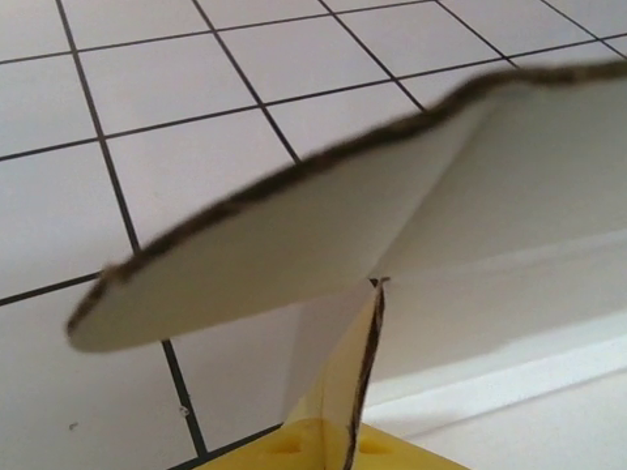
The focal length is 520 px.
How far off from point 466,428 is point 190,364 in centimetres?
11.6

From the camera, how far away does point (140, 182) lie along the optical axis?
283 millimetres

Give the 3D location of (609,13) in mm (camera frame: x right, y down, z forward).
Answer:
(267, -199, 471)

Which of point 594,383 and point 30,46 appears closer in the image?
point 594,383

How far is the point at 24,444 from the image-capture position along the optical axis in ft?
0.611

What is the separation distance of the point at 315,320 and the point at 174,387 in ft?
0.219

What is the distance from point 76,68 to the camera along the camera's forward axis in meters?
0.350

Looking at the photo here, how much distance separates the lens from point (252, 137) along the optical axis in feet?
1.032

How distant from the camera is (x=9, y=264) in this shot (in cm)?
24.0

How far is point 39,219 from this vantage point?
0.851ft

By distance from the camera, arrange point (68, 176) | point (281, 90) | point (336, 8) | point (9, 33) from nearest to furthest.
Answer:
point (68, 176) → point (281, 90) → point (9, 33) → point (336, 8)

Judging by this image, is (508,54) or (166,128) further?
(508,54)

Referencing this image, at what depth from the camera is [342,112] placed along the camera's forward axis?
1.108 feet

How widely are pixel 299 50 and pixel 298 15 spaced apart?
2.16 inches

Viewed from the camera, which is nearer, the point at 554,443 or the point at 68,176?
the point at 554,443

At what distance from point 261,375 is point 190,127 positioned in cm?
17.1

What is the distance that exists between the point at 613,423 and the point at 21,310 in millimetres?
257

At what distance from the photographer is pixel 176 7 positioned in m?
0.415

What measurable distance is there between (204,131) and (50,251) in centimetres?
11.5

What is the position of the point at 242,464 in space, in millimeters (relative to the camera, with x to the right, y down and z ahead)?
(-10, 33, 73)

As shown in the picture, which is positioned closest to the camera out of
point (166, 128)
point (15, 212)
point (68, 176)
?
point (15, 212)

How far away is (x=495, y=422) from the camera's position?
0.672 feet

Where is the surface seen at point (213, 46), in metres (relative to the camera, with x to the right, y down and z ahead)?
(-0.072, -0.136, 0.381)
